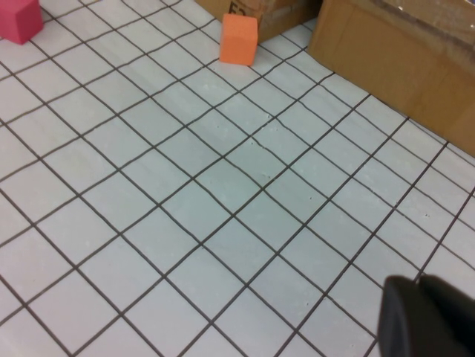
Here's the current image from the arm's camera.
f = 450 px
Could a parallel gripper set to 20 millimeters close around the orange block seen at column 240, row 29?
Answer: No.
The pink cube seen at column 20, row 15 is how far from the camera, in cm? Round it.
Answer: 42 centimeters.
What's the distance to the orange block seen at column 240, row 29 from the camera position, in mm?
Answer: 468 millimeters.
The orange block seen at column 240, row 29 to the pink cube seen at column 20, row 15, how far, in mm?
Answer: 210 millimeters.
